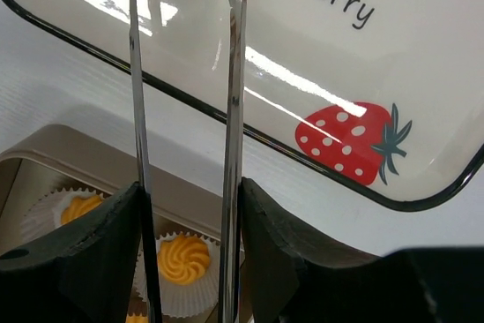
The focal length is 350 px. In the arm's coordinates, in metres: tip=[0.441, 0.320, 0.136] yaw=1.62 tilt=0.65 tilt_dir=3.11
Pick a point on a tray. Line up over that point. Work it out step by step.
Tray: pixel (413, 104)
Spot straight below the gripper: (187, 137)
Gap right in the picture ~ 0.158 m
Gap up in the picture ~ 0.022 m
Picture right, in the arm's axes = (cos(yaw), sin(yaw)) = (cos(1.62), sin(1.62)) = (-0.049, 0.999)
Picture up, in the arm's axes = (-sin(yaw), cos(yaw)) = (-0.999, -0.049)
Move = gap right * picture right + gap up * picture up = 0.158 * (-0.049, 0.999) + 0.022 * (-0.999, -0.049) = (-0.030, 0.157) m
New position = tip + move = (0.441, 0.320) + (-0.030, 0.157) = (0.411, 0.477) m
Length of the move = sqrt((-0.030)**2 + 0.157**2) = 0.160 m
Lined up before moving (within 0.02 m)? 0.160 >= 0.02, so no
